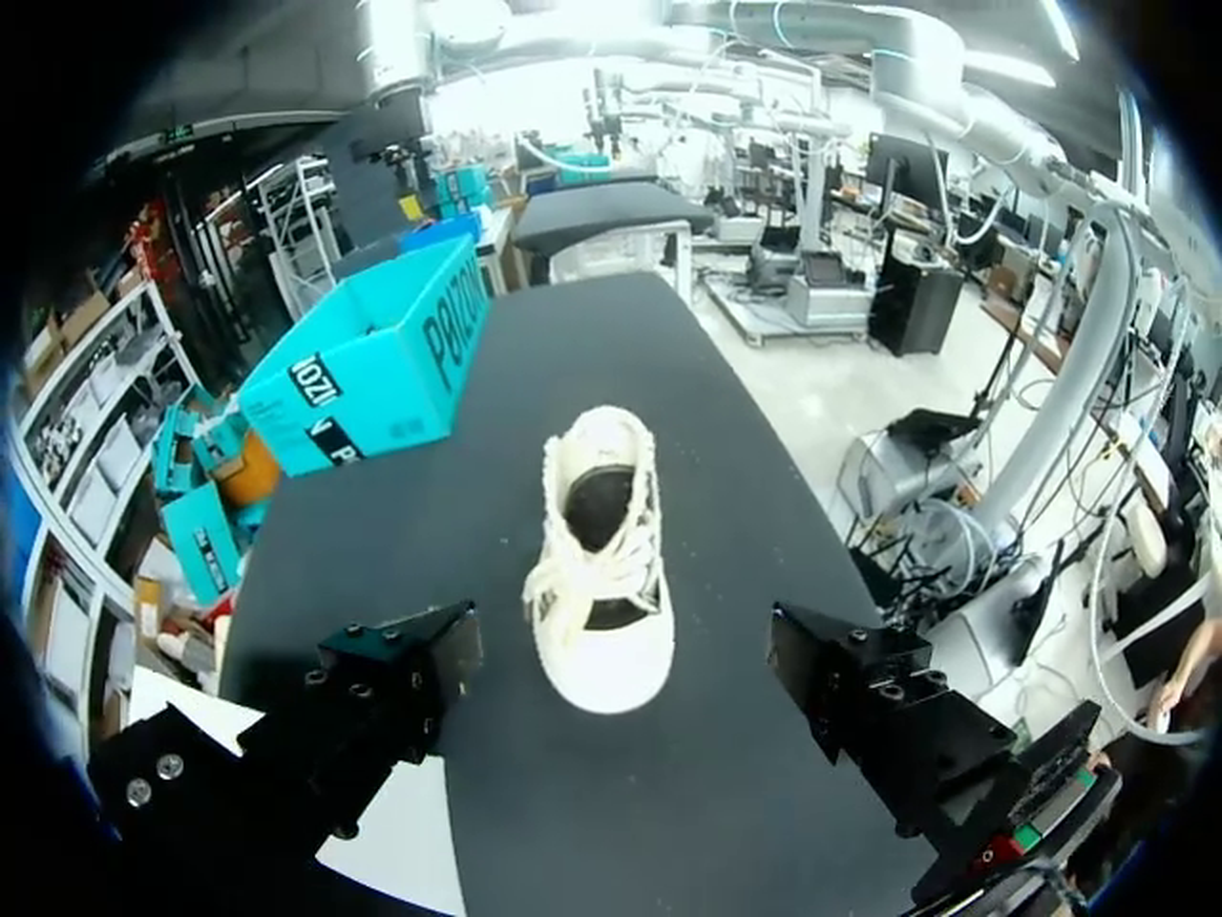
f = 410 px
Determine the physical width of the sneaker. I need it in cm.
=> 8.1
What's the depth to the sneaker? I need it in cm.
=> 24.0
